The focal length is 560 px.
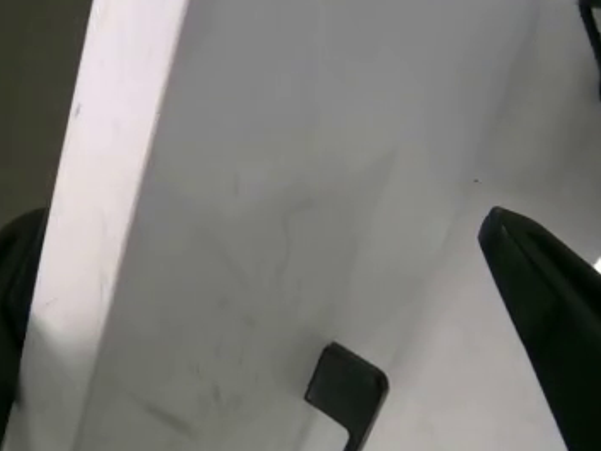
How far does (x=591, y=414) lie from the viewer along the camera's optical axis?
96mm

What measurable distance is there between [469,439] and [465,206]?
3.85 inches

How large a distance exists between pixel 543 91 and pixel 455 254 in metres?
0.068

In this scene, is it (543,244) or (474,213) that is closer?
(543,244)

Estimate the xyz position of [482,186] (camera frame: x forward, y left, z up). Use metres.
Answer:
(0.230, -0.071, 0.015)

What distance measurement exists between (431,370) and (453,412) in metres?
0.020

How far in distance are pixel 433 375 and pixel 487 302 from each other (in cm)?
3.9

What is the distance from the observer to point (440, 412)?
0.793ft

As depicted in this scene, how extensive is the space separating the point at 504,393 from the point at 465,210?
0.249ft

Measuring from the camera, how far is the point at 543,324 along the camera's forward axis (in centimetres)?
11.2

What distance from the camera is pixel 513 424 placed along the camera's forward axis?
9.03 inches

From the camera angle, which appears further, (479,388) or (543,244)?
(479,388)

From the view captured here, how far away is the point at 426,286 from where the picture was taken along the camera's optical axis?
0.780 ft

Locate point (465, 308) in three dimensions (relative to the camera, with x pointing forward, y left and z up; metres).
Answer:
(0.236, -0.067, -0.035)

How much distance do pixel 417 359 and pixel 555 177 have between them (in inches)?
3.59

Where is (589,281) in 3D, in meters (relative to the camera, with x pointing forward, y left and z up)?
(0.107, -0.052, -0.011)

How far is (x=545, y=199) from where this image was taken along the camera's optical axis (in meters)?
0.222

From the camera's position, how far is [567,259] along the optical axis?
0.115 meters

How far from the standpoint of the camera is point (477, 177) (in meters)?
0.230

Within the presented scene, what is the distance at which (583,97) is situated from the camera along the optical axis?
0.701 feet
